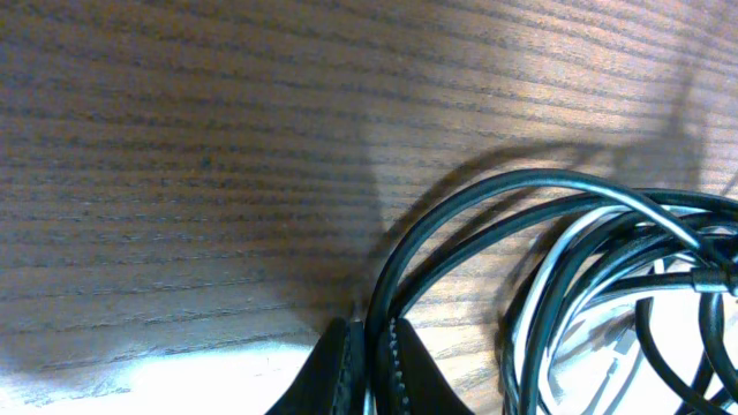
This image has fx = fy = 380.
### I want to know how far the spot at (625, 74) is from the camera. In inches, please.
4 inches

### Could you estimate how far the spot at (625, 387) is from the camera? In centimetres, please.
18 centimetres

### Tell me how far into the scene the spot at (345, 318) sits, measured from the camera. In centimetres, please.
10 centimetres

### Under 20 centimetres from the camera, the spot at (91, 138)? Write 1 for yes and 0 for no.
1

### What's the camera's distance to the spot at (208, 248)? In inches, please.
3 inches

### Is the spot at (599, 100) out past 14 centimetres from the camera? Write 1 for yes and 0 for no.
0

